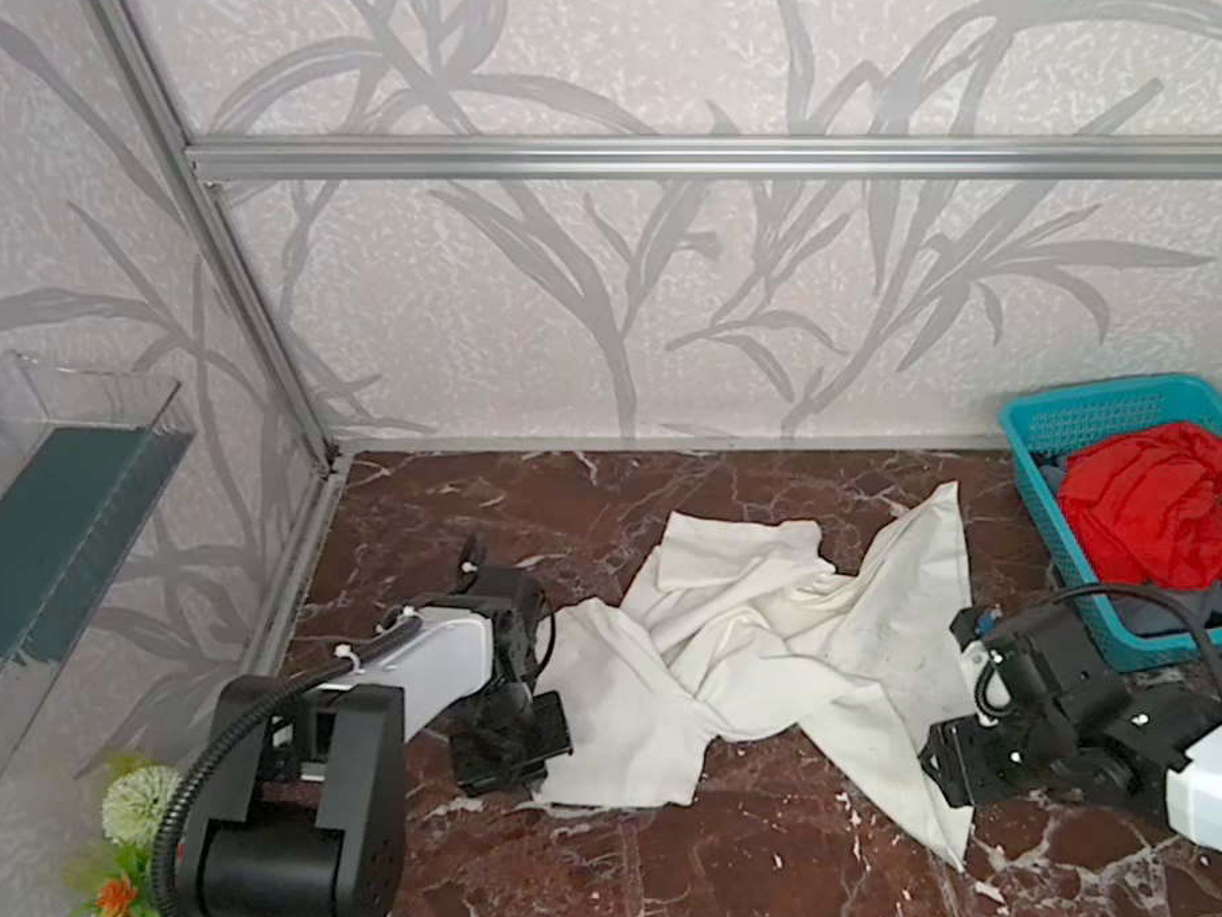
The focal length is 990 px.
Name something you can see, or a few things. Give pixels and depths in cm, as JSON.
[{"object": "red t-shirt", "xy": [1145, 512], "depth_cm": 103.1}]
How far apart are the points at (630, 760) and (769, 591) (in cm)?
22.9
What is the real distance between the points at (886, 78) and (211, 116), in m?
0.649
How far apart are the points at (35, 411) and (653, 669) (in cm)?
56.5
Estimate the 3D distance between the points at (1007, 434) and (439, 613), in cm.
68.3
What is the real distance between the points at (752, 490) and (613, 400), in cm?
21.1
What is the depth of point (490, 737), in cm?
79.9
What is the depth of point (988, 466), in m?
1.232
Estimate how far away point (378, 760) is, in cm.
50.9
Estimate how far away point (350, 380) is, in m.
1.205
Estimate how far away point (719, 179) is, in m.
1.019
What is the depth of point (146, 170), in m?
0.940
